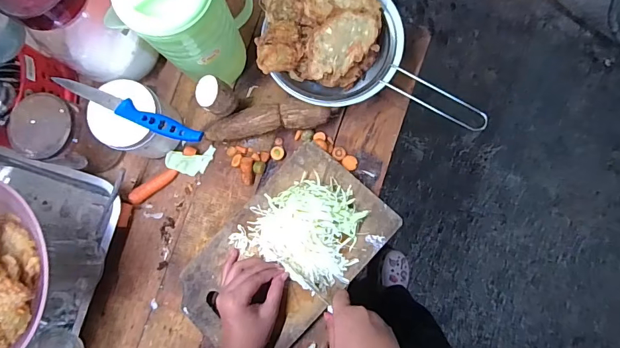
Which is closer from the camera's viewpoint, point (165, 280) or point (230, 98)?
point (230, 98)

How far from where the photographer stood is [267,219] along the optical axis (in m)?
0.55

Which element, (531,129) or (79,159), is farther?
(531,129)

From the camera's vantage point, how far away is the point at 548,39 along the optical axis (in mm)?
1352

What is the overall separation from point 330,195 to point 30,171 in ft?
1.58

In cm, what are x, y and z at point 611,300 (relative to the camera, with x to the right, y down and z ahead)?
(94.1, 39.6, 124.8)

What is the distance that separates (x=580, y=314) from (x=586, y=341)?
8.0cm

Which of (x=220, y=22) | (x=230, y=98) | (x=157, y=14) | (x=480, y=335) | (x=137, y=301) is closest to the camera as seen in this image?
(x=157, y=14)

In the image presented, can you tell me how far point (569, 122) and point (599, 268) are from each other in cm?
47.5

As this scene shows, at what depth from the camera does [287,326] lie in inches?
21.37

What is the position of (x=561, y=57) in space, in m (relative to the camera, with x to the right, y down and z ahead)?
(0.842, -0.392, 1.341)

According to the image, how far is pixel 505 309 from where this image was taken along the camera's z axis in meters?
1.26

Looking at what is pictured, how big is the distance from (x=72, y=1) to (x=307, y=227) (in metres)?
0.38

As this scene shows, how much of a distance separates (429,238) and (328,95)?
88.2 centimetres

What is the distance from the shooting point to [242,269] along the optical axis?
1.752 ft

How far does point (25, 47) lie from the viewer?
0.52 m

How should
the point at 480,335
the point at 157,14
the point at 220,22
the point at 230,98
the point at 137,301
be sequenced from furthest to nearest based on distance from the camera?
1. the point at 480,335
2. the point at 137,301
3. the point at 230,98
4. the point at 220,22
5. the point at 157,14

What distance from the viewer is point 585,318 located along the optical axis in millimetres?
1246

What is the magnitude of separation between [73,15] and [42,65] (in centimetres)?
15.2

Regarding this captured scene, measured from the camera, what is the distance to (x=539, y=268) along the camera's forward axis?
50.02 inches

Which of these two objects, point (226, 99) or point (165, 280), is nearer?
point (226, 99)

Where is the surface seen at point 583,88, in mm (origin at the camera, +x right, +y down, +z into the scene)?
(906, -284, 1327)

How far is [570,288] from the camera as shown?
1.26m
